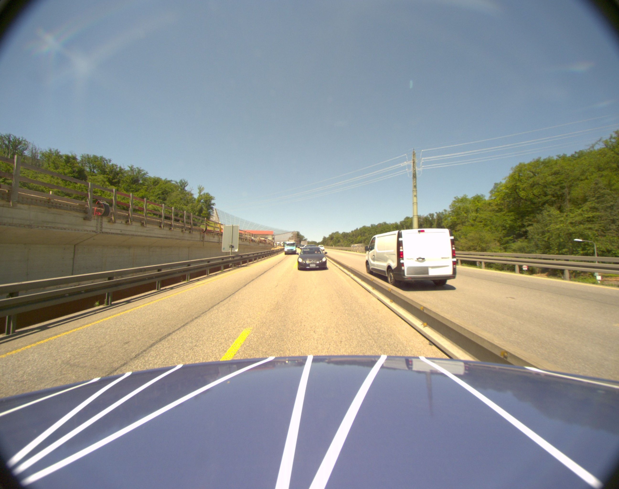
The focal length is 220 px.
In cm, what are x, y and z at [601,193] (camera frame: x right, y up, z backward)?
(4778, 877, -3576)

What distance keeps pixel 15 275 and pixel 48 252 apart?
51.3 inches

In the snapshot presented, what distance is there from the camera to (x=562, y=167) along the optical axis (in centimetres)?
4967

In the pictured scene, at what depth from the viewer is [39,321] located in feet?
16.9

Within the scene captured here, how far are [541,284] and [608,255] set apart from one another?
4698cm

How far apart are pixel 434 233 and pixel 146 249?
16870mm

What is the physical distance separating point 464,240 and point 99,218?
566 inches

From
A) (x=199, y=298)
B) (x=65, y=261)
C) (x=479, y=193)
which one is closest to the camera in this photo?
(x=199, y=298)

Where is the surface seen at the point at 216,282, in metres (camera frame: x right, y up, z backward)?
(-4.45, -1.69, -10.24)

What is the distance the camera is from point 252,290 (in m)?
8.26

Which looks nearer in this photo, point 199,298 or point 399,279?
point 399,279

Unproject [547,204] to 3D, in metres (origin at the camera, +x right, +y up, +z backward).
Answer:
(52.42, 9.36, -48.06)

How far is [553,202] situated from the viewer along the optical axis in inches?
1889

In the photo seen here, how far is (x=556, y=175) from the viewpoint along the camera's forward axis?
48.1m

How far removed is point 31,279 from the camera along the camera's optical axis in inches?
335

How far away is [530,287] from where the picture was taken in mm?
7471

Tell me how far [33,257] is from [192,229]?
987cm

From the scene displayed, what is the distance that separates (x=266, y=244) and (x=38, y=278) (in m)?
54.0

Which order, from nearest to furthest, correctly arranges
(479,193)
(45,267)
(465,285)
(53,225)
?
1. (465,285)
2. (53,225)
3. (45,267)
4. (479,193)

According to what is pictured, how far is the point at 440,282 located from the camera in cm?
513

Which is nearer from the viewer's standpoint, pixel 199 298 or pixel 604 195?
pixel 199 298

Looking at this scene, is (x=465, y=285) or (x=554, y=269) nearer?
(x=465, y=285)

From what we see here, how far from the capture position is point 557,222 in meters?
39.0
